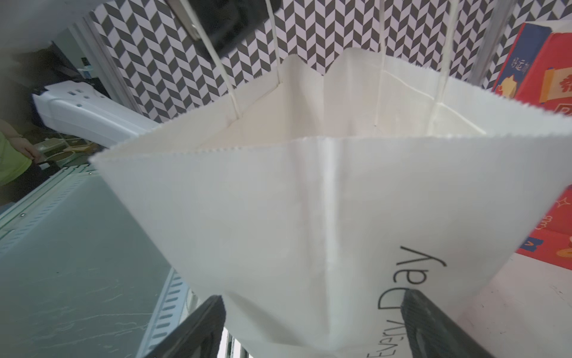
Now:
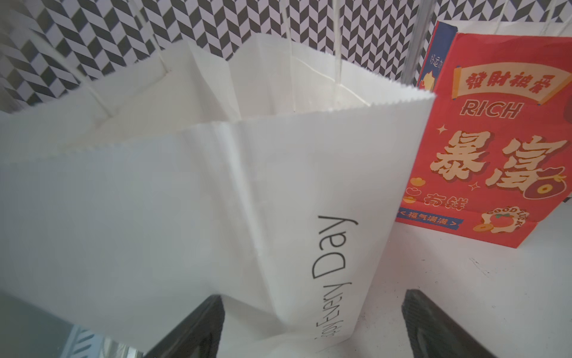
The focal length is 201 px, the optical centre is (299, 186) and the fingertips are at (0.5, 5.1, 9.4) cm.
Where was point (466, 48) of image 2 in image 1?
[562, 49]
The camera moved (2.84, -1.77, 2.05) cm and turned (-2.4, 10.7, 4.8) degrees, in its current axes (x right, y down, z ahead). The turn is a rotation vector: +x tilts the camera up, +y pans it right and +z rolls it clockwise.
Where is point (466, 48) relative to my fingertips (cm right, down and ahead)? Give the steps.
Match in image 1: (562, 49)
Lens distortion: small
Without the rotation = (562, 49) rotated by (2.4, -10.7, -4.8) degrees = (475, 46)
Disparity in x = 475 - 466 = 9 px, too small to triangulate
Estimated depth ≈ 20.3 cm
Right of the camera ≈ 16.7 cm
Down from the camera ≈ -13.2 cm
Offset = (right, down, depth) - fingertips = (16.7, -13.2, 20.3) - (0.5, 5.1, 9.4) = (16.2, -18.3, 10.9) cm
Between the fingers? no
